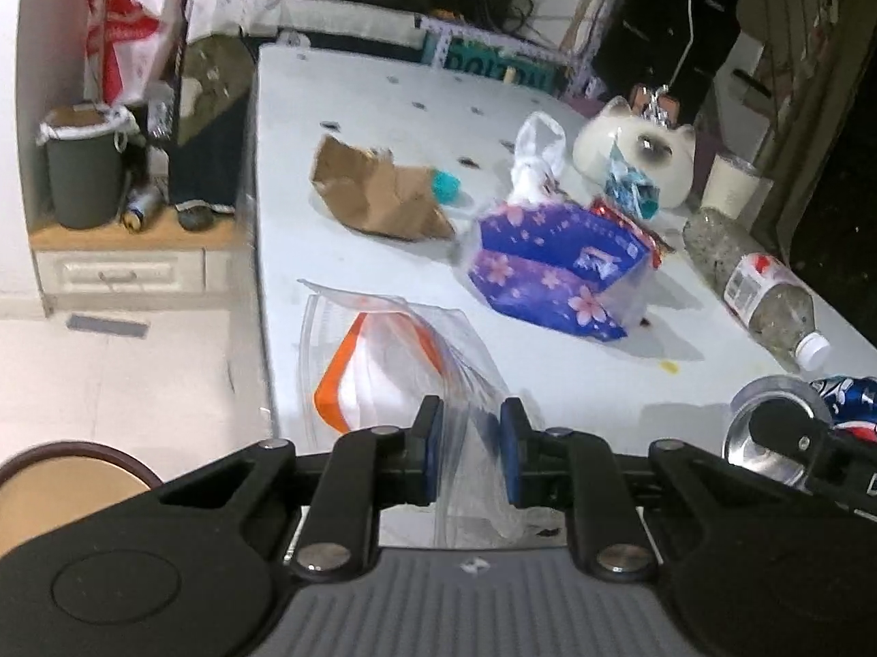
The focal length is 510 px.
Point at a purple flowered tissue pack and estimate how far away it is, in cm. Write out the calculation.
Location: (563, 268)
Edges: (476, 249), (642, 283)
Apparent size = √((642 - 476)² + (283 - 249)²) = 169 px
Real size ≈ 10.8 cm
Depth = focal length × real size / apparent size = 510 × 10.8 / 169 = 32.6 cm
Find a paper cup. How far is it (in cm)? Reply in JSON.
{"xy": [734, 179], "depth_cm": 62.8}
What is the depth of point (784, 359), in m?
0.392
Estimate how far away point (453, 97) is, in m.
0.858
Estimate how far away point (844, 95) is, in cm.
201.1
